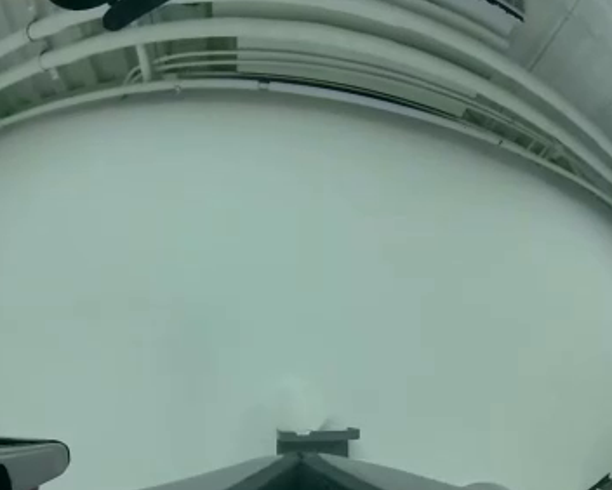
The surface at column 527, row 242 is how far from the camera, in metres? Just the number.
1.118
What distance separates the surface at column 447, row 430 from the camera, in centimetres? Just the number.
56.0
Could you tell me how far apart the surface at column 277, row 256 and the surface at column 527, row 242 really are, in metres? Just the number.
1.229
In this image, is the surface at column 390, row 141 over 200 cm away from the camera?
No.
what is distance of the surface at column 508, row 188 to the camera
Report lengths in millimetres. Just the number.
1359
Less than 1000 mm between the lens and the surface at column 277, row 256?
Yes.
